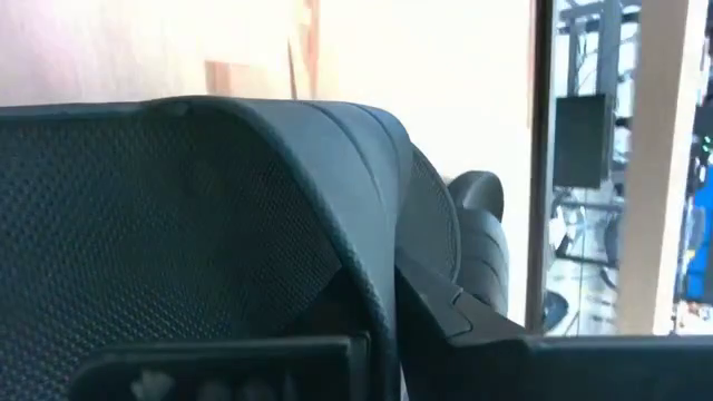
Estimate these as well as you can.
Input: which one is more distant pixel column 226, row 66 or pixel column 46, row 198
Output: pixel column 226, row 66
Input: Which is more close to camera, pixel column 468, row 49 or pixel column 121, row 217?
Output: pixel column 121, row 217
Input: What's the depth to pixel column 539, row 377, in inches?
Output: 1.4
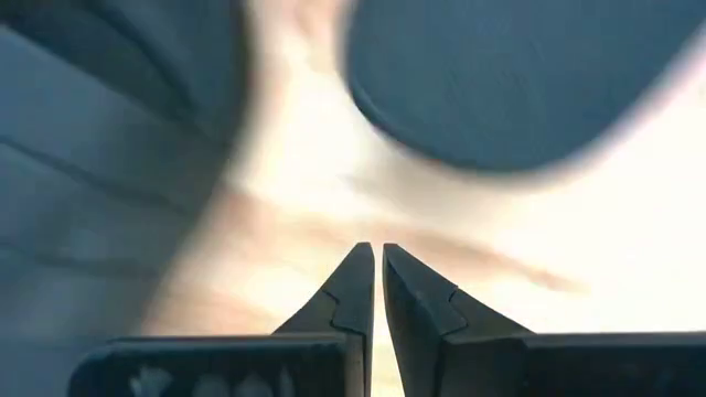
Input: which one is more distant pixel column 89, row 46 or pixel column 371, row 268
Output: pixel column 89, row 46
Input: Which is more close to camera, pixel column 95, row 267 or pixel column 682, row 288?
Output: pixel column 682, row 288
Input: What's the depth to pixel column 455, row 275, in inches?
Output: 4.9
